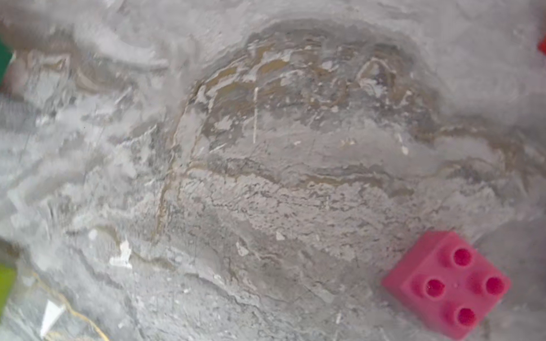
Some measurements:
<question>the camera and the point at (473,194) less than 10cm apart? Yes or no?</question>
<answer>No</answer>
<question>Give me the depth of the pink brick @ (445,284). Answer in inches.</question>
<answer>Its depth is about 7.2in.</answer>
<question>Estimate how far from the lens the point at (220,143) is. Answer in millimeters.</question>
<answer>The point at (220,143) sits about 199mm away.</answer>
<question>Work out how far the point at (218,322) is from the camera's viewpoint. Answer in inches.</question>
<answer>Somewhere near 7.2in.</answer>
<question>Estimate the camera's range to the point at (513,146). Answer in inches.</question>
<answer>It's roughly 8.7in from the lens.</answer>
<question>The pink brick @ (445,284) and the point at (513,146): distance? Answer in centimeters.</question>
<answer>7.7cm</answer>
